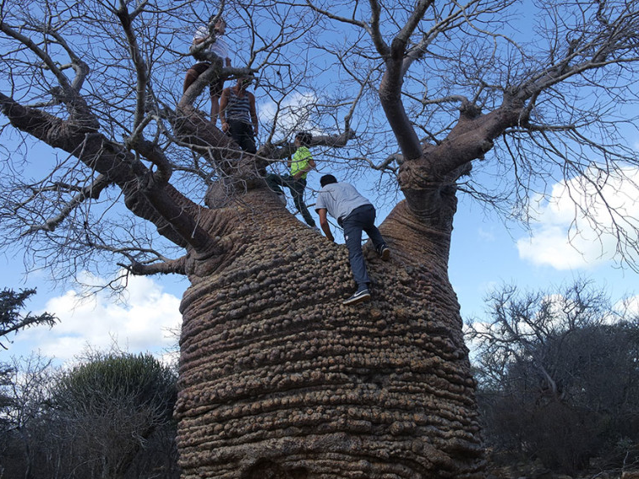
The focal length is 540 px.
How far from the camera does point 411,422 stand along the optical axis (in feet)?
12.2

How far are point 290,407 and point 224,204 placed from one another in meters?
1.64

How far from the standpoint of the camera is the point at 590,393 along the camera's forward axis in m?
11.1

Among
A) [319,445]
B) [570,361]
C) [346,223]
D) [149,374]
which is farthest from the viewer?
[570,361]

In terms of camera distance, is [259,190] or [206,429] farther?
[259,190]

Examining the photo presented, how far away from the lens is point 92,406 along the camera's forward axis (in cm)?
838

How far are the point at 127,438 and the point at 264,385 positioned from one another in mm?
5522

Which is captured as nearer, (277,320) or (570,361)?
(277,320)

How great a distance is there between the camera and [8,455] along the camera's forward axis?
985 cm

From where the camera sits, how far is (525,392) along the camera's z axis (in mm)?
11794

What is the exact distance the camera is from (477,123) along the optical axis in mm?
5450

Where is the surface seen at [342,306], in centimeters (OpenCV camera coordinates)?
(18, 51, 412)

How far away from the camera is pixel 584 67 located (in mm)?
4816

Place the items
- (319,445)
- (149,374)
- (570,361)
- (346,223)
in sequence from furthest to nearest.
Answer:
(570,361) → (149,374) → (346,223) → (319,445)

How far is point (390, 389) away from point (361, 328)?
0.49 metres

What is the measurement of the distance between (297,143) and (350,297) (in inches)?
62.2

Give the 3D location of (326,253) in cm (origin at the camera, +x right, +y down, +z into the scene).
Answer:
(6, 12, 447)

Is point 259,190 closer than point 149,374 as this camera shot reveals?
Yes

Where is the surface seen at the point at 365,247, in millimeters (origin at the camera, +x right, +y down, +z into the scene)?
(406, 67, 4742)

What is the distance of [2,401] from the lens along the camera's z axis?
10793mm

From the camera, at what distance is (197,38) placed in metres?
5.20

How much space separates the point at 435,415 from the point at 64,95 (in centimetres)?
350

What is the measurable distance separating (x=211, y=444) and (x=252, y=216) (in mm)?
1953
